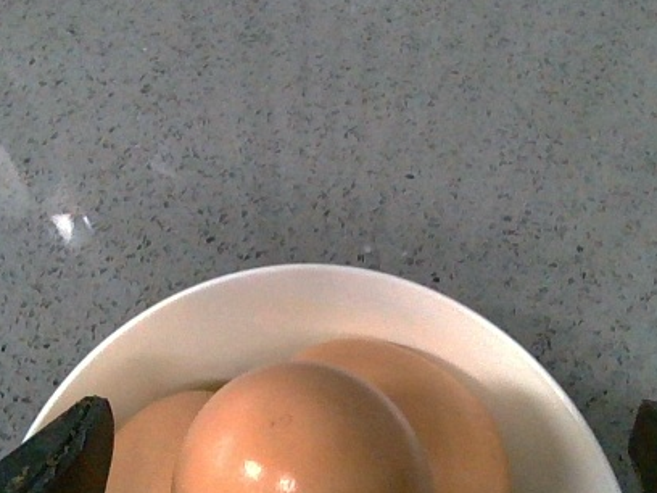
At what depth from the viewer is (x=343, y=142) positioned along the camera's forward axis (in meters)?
0.238

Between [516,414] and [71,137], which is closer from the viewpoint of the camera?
[516,414]

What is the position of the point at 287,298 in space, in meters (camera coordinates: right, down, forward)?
(-0.009, 0.012, 0.144)

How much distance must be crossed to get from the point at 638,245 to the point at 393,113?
0.098m

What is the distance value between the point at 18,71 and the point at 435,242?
0.181 m

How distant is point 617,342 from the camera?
0.191 metres

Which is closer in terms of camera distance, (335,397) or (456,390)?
(335,397)

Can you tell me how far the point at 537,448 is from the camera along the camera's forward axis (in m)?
0.132

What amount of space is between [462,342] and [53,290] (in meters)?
0.129

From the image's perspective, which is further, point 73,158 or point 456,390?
point 73,158

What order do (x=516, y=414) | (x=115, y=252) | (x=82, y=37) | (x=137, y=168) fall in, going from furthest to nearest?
1. (x=82, y=37)
2. (x=137, y=168)
3. (x=115, y=252)
4. (x=516, y=414)

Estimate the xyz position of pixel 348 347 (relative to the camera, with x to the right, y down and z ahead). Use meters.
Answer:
(0.004, 0.022, 0.142)

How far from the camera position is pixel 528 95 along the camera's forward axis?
0.842 feet

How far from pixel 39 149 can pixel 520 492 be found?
7.77 inches

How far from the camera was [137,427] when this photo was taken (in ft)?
0.424

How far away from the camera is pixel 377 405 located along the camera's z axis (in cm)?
9.5

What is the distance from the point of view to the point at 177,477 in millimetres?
94

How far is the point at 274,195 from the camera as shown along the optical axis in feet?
0.725

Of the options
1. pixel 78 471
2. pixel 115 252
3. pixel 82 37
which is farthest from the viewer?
pixel 82 37

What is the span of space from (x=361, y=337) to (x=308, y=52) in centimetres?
16.1

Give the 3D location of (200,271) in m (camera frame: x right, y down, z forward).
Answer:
(-0.041, 0.008, 0.202)

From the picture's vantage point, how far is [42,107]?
0.246 m

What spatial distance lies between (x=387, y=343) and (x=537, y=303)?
0.075 m
